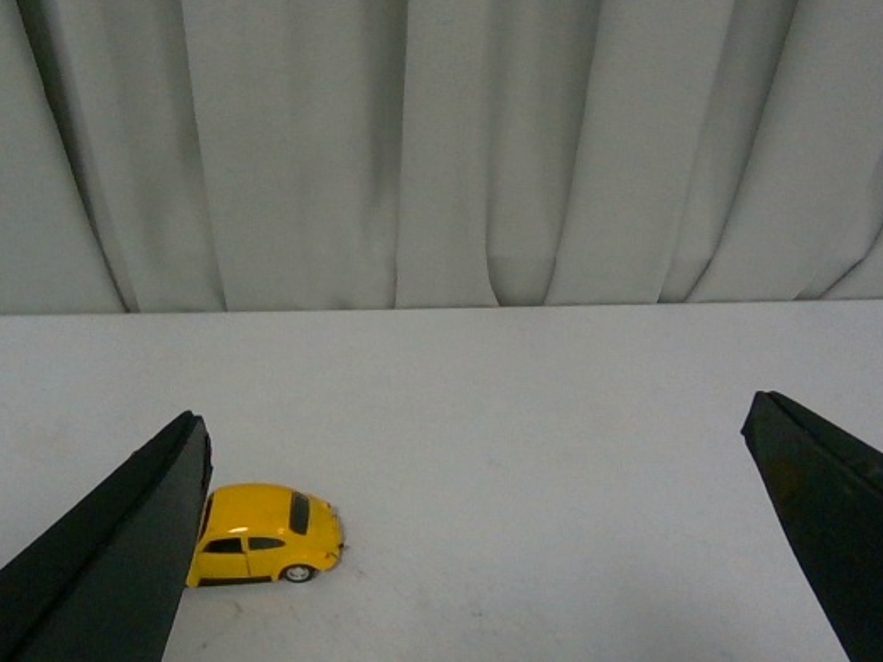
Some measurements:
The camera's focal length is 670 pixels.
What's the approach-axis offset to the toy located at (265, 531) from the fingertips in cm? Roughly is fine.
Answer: 15 cm
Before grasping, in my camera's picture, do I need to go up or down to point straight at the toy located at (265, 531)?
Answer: Down
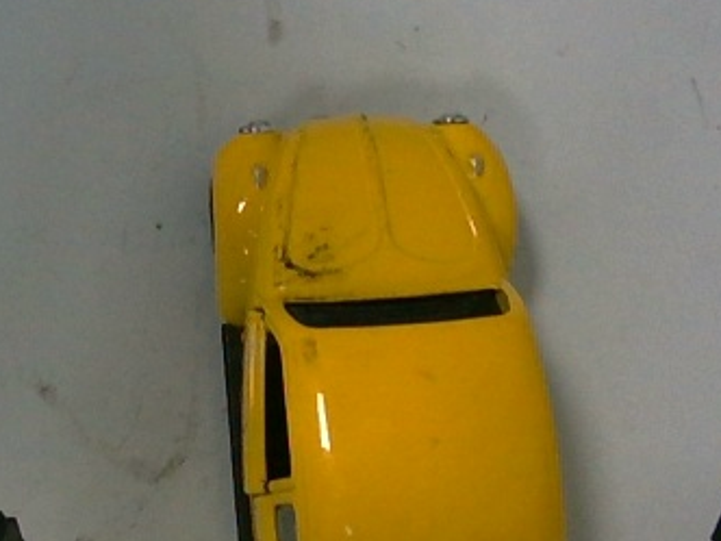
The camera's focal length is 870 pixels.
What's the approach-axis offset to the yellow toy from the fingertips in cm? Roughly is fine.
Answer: 1 cm
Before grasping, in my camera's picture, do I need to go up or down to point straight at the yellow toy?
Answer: Up
